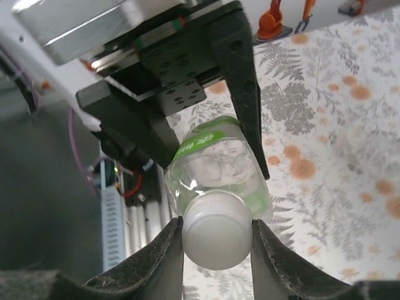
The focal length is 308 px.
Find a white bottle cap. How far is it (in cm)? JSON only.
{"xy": [215, 230], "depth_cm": 13.2}
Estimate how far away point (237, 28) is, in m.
0.155
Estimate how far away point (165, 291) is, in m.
0.087
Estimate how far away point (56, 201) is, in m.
0.620
